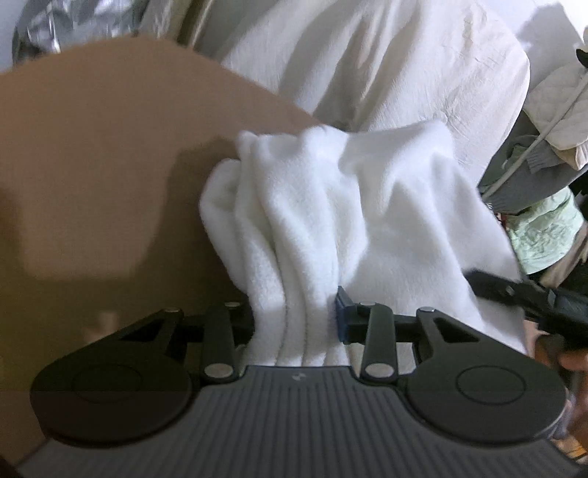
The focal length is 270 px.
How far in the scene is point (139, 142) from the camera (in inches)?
6.47

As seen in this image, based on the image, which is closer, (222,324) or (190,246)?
(222,324)

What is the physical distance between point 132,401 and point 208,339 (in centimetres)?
3.3

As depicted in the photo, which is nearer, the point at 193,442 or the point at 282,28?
the point at 193,442

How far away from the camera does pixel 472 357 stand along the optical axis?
0.06 metres

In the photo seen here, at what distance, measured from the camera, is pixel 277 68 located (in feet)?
1.87

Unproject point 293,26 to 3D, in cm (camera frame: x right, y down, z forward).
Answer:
(-1.4, -51.5, 50.5)

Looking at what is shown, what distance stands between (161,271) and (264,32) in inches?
25.34

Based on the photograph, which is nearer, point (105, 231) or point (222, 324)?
point (222, 324)

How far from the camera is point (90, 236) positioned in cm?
11.4

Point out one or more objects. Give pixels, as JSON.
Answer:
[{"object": "brown counter", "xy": [110, 165]}, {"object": "pale green cloth", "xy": [543, 235]}, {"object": "pale cream sheet", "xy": [386, 66]}]

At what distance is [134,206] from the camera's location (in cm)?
14.0

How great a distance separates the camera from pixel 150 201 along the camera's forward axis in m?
0.15

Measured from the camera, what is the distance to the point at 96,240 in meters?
0.12

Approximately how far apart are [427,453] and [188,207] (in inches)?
6.63

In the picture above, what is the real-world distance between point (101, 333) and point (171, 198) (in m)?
0.09

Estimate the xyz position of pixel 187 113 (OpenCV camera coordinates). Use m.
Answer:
(-0.098, -0.115, 0.210)

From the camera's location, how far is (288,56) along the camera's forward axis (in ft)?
1.83
